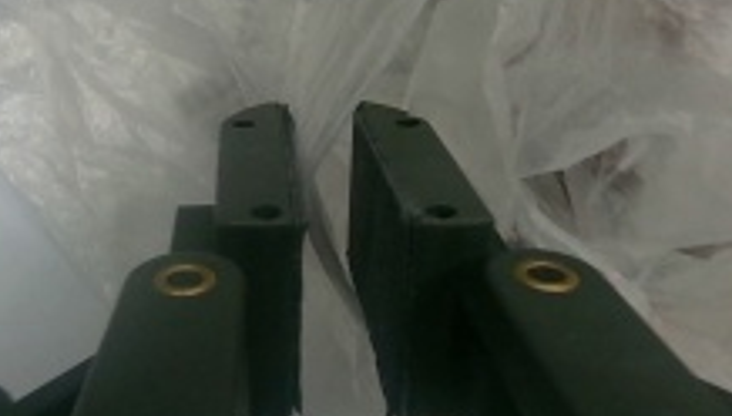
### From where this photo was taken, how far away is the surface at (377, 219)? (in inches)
3.7 inches

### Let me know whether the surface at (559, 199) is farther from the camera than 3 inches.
yes

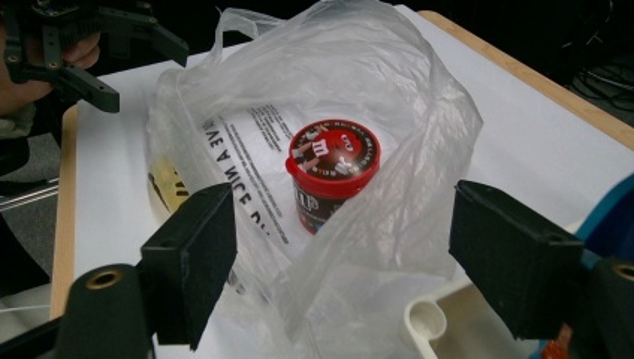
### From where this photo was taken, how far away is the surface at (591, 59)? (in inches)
59.2 inches

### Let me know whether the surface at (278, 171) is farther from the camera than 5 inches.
yes

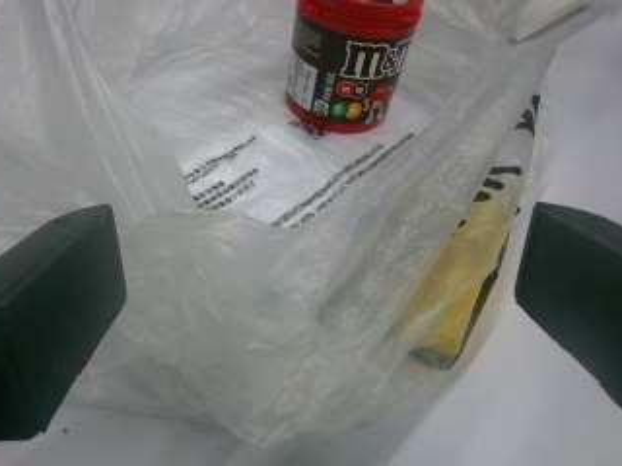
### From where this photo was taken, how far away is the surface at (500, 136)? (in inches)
7.0 inches

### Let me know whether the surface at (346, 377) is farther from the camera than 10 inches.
no

